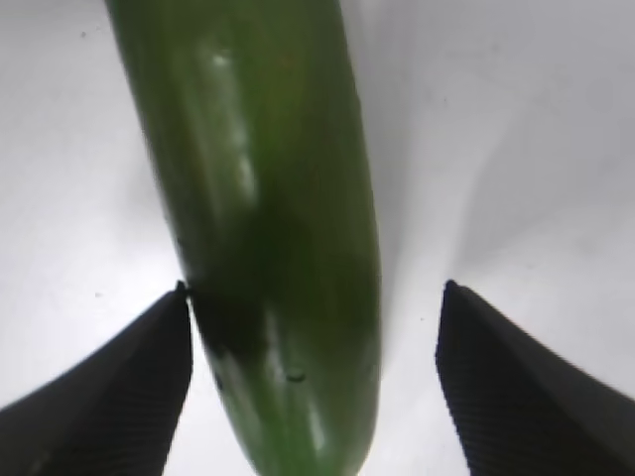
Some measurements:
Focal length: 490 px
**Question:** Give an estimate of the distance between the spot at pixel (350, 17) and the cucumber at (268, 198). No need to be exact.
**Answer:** 57 mm.

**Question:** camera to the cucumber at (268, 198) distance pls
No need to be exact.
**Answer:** 94 mm.

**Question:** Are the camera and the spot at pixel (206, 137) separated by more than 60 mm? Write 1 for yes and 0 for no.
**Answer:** 1

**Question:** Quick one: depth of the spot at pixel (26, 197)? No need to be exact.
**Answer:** 139 mm.

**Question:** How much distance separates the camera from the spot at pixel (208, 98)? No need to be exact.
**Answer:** 89 mm.

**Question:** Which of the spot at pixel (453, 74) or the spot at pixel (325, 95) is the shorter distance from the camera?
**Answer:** The spot at pixel (325, 95).

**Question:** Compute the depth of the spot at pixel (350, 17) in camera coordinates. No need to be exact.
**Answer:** 122 mm.

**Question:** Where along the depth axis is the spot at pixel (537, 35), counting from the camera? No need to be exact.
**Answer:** 122 mm.

